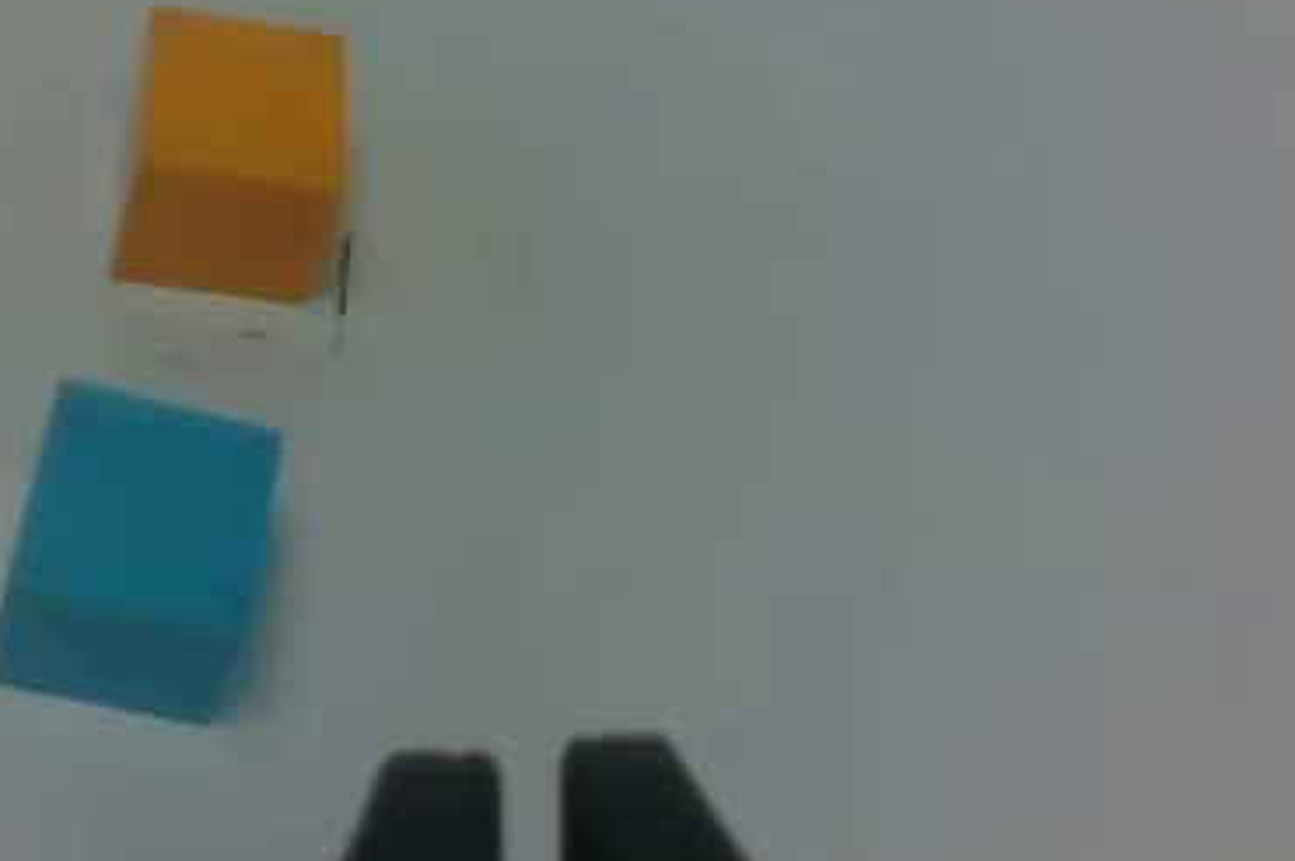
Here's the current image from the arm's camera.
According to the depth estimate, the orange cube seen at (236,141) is 407 mm from the camera.
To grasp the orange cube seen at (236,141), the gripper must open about 40 mm.
